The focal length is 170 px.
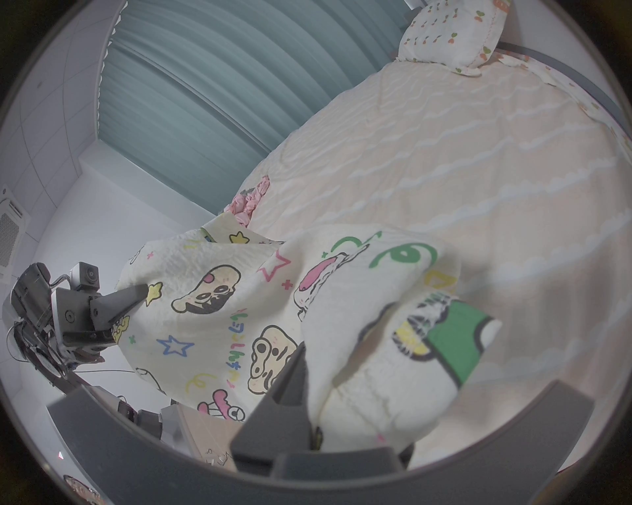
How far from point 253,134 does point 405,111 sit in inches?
61.04

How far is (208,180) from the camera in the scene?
6.089 ft

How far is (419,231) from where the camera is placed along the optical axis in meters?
0.175

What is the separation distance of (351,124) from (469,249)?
0.514m

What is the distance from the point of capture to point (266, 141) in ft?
4.671

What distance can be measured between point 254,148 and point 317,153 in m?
1.351

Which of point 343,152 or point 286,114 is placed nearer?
point 343,152

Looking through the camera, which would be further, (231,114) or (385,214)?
(231,114)

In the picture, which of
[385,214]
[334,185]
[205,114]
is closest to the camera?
[385,214]

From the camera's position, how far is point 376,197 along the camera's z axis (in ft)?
0.801

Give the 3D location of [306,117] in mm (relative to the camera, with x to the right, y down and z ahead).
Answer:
(-74, -1132, 1196)

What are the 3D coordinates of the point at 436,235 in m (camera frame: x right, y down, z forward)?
(0.130, -0.019, 0.160)

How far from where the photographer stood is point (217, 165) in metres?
1.652

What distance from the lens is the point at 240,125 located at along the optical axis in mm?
1278

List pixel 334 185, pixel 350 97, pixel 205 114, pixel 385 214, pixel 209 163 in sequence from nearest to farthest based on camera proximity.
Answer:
pixel 385 214 < pixel 334 185 < pixel 350 97 < pixel 205 114 < pixel 209 163

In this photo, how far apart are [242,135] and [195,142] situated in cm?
59.8

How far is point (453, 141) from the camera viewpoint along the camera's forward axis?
180mm

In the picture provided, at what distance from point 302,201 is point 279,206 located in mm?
120

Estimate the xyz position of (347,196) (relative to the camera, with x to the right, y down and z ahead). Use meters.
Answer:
(0.057, -0.100, 0.293)

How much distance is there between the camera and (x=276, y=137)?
4.542 feet

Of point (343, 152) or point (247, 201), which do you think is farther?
point (247, 201)

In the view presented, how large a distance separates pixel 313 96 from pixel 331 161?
1.172 m

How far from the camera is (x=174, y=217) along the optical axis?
6.609ft
